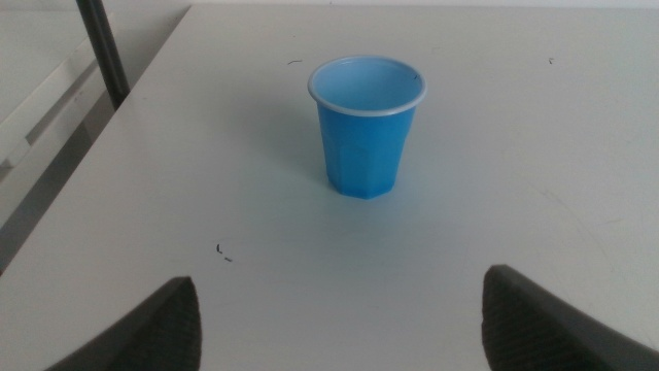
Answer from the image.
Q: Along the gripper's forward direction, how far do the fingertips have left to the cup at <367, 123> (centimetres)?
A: The cup at <367, 123> is 16.4 centimetres ahead.
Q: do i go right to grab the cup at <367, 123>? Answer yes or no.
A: yes
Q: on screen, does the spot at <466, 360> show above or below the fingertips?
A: The spot at <466, 360> appears below the fingertips in the picture.
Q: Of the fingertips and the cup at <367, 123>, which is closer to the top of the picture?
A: The cup at <367, 123> is nearer the top of the picture than the fingertips.
